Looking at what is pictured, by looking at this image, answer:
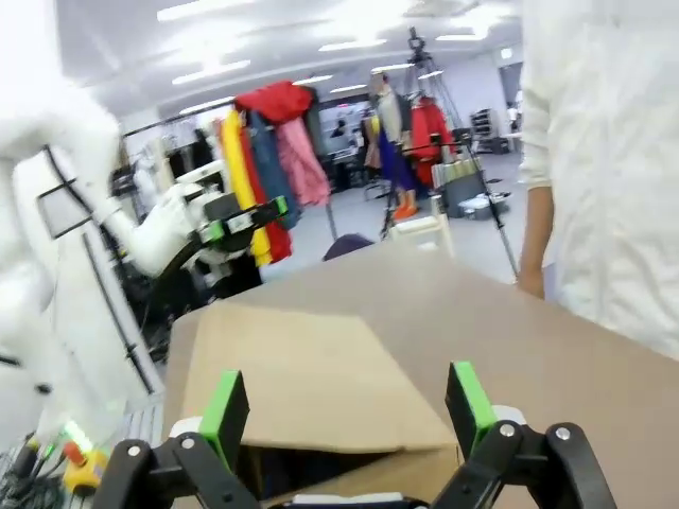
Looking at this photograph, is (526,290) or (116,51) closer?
(526,290)

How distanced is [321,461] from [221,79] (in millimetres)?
6055

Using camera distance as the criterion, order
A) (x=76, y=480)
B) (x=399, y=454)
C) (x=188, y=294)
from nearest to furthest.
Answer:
(x=399, y=454) → (x=76, y=480) → (x=188, y=294)

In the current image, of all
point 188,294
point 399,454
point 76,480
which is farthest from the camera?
point 188,294

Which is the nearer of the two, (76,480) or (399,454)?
(399,454)

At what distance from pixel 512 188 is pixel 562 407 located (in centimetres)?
436.7

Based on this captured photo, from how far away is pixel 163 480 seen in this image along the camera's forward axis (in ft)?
0.29

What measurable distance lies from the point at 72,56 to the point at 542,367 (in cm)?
384.1

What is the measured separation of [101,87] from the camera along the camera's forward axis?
3526 mm

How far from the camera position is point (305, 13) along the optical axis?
3.60 m

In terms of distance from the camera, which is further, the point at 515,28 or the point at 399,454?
the point at 515,28

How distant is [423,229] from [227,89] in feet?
15.57

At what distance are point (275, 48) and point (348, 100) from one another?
5.200 feet

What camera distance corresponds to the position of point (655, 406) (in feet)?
0.91

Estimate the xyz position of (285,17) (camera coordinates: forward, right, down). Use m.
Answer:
(3.577, -0.586, -2.668)

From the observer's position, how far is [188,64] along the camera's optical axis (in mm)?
4086

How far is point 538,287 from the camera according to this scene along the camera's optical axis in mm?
653

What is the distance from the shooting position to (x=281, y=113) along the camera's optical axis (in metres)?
1.85

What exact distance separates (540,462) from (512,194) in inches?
172.82

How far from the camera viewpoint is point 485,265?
2.60 m

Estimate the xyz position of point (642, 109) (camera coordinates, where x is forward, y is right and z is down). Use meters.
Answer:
(0.325, 0.358, -0.180)

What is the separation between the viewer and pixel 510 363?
1.424 ft

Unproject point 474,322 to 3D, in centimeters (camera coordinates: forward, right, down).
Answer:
(53.9, 19.9, 9.0)
